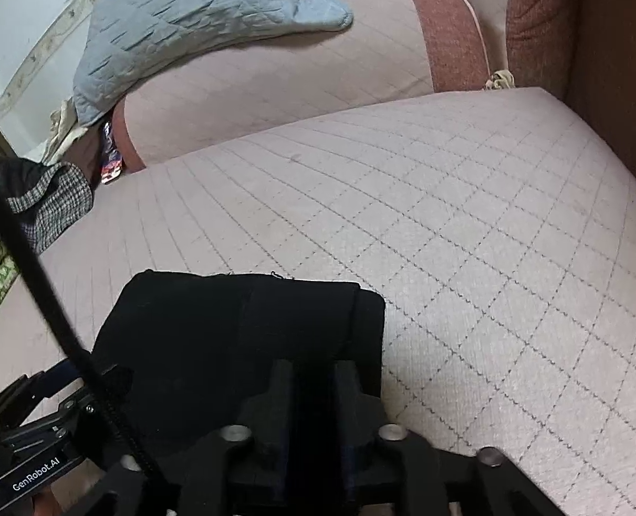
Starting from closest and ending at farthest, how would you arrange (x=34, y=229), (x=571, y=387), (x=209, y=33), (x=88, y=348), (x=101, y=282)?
1. (x=571, y=387)
2. (x=88, y=348)
3. (x=101, y=282)
4. (x=209, y=33)
5. (x=34, y=229)

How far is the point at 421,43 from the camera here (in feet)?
1.32

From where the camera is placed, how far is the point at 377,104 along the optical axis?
48.3 cm

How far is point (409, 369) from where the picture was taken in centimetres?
17.1

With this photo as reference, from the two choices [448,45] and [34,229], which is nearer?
[448,45]

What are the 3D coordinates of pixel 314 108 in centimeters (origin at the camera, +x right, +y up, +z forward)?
(-0.5, 25.7, 51.2)

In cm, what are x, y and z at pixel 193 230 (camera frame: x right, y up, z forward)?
(-14.3, 3.4, 35.4)

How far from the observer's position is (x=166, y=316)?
189 mm

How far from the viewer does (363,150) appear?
354 mm

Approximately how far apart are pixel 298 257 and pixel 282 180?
13.1cm

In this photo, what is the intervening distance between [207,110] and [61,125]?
0.42 m

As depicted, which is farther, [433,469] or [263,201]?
[263,201]

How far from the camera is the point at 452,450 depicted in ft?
0.43

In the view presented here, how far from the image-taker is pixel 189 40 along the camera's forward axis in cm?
45.8

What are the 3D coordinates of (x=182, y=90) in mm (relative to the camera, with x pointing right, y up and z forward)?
(-258, 333, 533)

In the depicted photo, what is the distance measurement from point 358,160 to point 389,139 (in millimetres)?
54

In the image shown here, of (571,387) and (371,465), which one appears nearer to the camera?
(371,465)

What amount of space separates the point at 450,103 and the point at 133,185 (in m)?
0.58

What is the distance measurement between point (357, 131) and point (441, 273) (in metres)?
0.26

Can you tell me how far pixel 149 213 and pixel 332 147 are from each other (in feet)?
0.91

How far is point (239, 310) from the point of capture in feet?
0.55

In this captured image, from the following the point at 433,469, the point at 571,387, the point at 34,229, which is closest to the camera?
the point at 433,469

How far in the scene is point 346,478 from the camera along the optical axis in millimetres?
64
